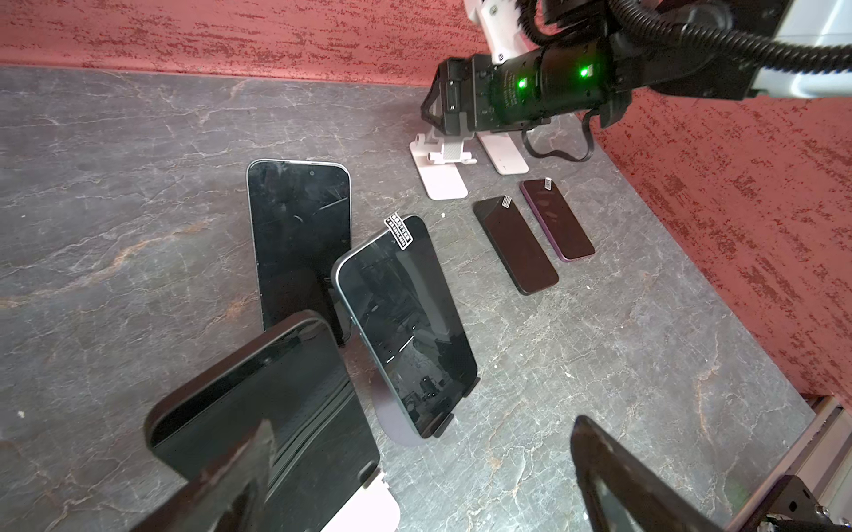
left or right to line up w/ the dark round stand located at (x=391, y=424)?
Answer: left
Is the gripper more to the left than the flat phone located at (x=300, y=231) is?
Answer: Nope.
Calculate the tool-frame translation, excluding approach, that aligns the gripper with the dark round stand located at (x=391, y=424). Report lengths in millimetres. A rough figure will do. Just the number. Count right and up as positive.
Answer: [-27, -163]
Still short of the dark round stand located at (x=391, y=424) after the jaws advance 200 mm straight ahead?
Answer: Nope.
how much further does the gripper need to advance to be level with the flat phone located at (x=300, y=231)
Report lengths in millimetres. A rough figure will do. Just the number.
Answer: 155
